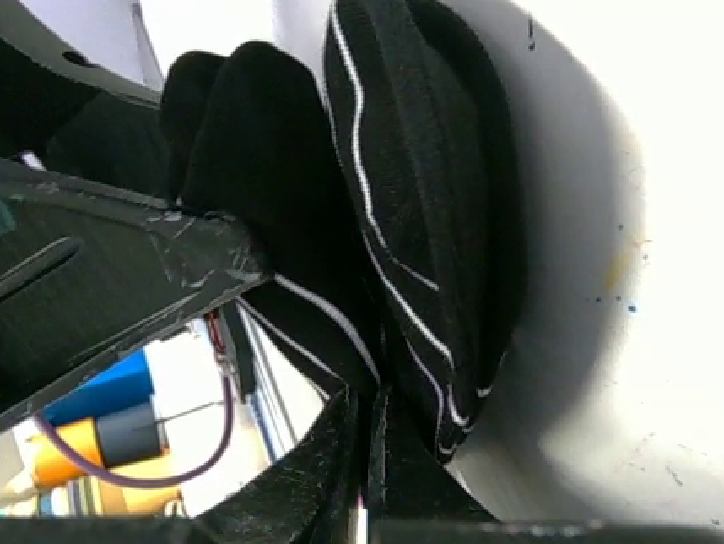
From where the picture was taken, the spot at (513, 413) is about 106 millimetres away.
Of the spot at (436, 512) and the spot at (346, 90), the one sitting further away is the spot at (346, 90).
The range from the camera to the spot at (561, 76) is 76 millimetres.
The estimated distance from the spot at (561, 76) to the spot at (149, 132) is 127 millimetres.
